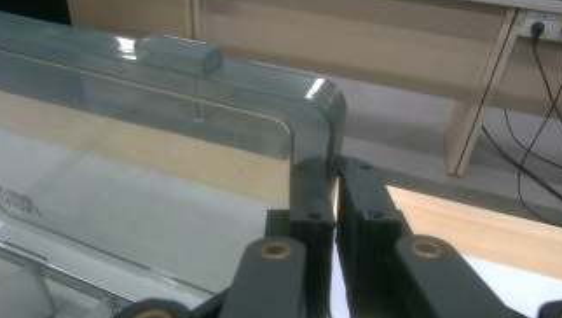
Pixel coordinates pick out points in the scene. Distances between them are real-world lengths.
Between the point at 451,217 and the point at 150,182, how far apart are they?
284 millimetres

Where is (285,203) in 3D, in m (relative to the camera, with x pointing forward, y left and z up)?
(0.133, -0.002, -0.016)

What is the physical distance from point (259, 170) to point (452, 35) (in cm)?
143.3

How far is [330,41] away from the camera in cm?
148.4

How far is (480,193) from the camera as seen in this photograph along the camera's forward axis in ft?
4.910

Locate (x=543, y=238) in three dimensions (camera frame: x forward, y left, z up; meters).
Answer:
(0.330, -0.237, -0.072)

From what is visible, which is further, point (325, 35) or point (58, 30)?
point (325, 35)

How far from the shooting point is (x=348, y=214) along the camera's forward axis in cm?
8.6

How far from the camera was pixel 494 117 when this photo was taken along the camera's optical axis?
6.530 feet

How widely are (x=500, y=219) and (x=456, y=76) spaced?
47.55 inches

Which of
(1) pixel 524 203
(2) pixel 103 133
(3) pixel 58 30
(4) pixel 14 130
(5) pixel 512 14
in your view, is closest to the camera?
(3) pixel 58 30

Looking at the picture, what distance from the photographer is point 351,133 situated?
6.004ft

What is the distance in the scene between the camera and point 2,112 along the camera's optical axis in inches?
7.10

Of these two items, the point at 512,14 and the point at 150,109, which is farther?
the point at 512,14

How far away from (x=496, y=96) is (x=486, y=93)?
0.136 feet

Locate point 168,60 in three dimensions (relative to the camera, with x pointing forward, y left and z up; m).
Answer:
(0.109, 0.032, 0.028)

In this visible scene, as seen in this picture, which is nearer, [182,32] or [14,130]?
[14,130]

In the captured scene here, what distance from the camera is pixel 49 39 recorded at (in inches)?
5.00

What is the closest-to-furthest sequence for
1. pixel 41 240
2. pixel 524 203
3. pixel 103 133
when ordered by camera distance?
1. pixel 103 133
2. pixel 41 240
3. pixel 524 203

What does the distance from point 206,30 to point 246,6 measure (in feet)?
0.719

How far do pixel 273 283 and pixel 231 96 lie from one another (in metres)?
0.059

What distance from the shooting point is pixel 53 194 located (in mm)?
203

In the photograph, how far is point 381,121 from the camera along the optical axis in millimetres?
1977
